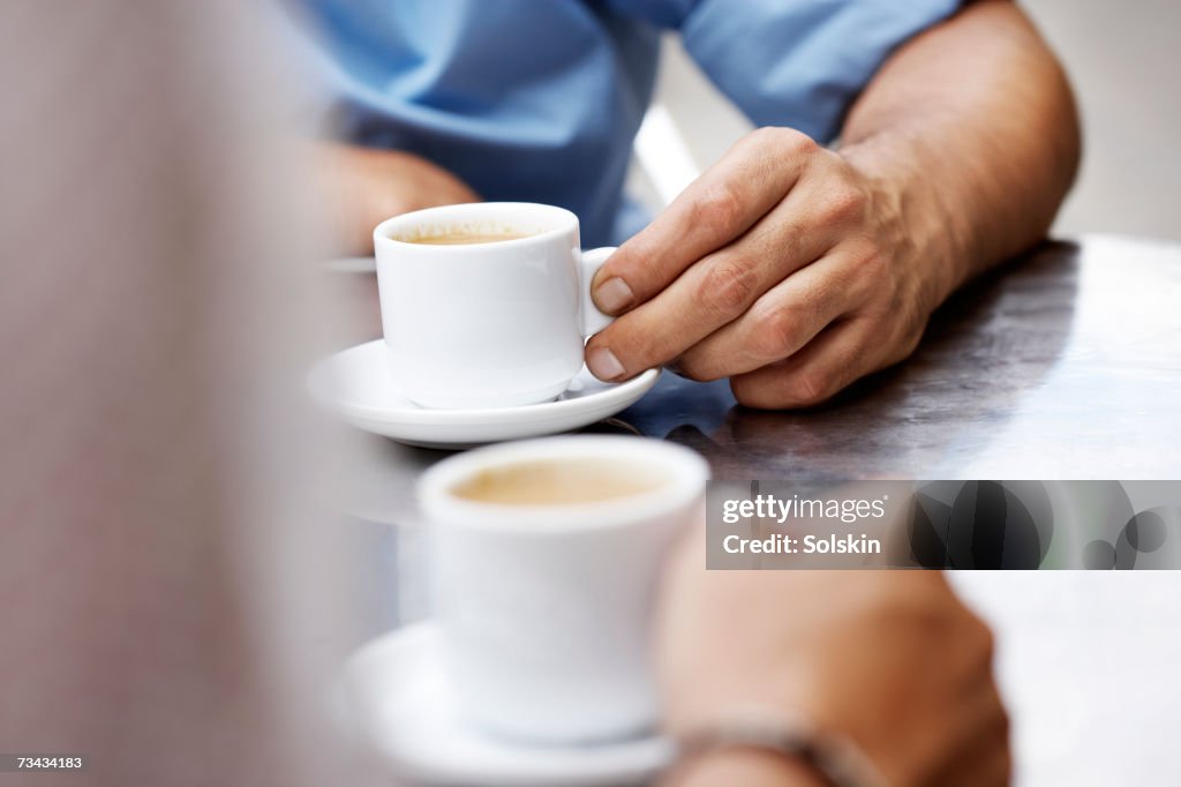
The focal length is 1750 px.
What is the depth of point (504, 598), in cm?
40.3
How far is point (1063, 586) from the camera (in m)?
0.482
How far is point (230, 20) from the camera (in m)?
0.280
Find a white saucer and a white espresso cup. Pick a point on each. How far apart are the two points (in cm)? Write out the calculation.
White saucer: at (458, 429), depth ≈ 55.0 cm
White espresso cup: at (556, 583), depth ≈ 39.9 cm
Difference across the image ≈ 4.6 cm
Depth difference = 55.0 - 39.9 = 15.1 cm
Distance = sqrt(difference across the image^2 + depth difference^2) = sqrt(4.6^2 + 15.1^2) = 15.8 cm
